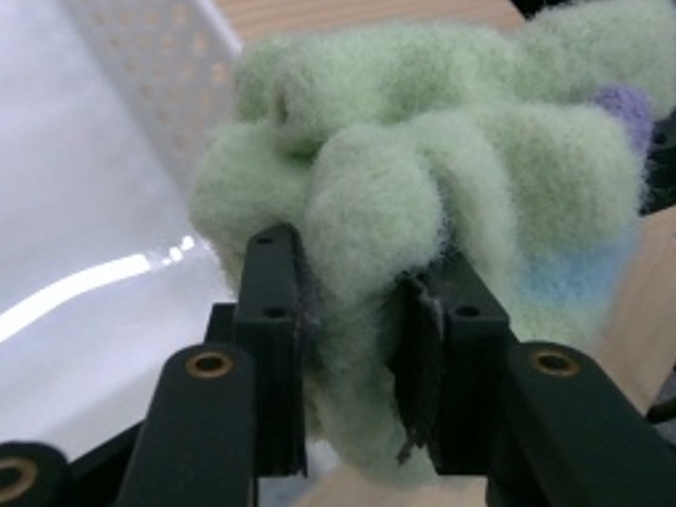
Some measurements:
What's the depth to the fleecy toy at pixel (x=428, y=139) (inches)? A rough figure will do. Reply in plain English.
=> The distance between the lens and the fleecy toy at pixel (x=428, y=139) is 4 in.
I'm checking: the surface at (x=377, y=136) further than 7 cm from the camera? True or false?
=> true
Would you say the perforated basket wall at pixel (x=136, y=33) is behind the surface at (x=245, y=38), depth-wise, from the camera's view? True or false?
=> false
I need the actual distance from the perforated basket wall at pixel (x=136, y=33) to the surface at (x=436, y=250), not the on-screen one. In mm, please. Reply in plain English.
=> The actual distance between the perforated basket wall at pixel (x=136, y=33) and the surface at (x=436, y=250) is close to 208 mm.
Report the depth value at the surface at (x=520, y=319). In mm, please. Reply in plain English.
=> Looking through the camera, the surface at (x=520, y=319) is about 106 mm away.
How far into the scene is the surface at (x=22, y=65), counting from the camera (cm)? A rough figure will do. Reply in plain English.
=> In camera coordinates, the surface at (x=22, y=65) has a depth of 25 cm.
